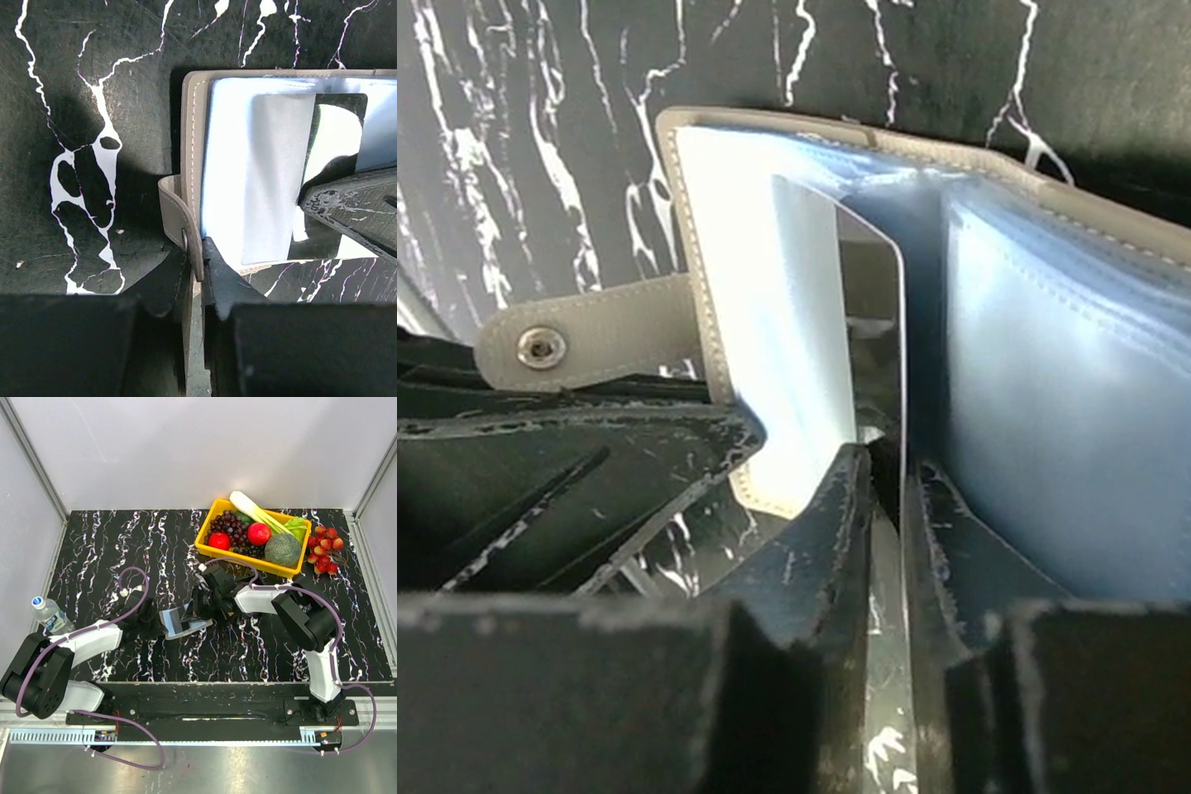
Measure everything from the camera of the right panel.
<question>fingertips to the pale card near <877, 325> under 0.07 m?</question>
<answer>yes</answer>
